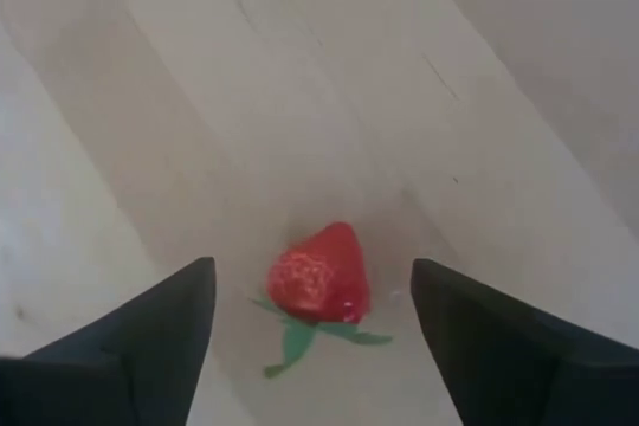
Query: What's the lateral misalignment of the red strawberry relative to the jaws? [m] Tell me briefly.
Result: 0.003 meters to the left.
